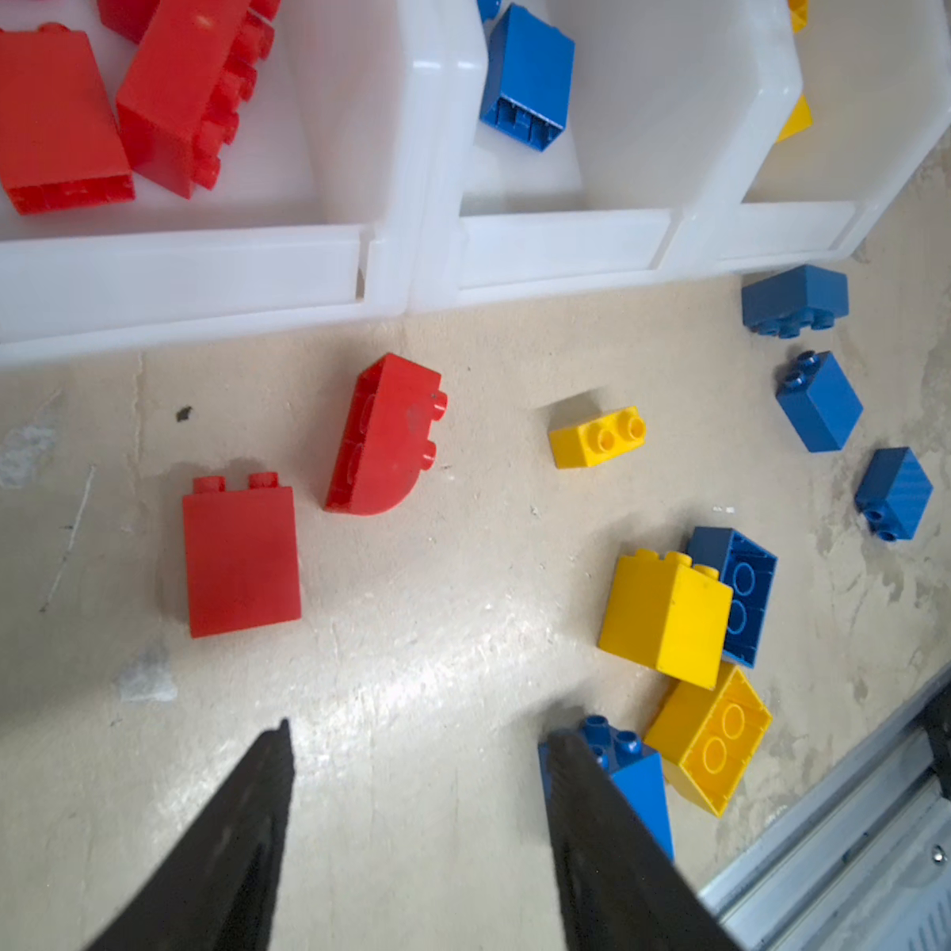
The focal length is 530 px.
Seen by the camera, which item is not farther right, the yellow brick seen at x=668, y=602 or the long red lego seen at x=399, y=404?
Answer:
the long red lego
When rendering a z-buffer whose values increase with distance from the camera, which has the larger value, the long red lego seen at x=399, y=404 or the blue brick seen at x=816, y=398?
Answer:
the blue brick
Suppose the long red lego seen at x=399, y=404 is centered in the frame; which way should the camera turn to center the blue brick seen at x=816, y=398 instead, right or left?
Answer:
right
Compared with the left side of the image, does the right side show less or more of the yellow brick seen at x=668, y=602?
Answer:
more
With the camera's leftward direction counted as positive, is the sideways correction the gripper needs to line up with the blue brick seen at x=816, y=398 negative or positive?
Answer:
negative
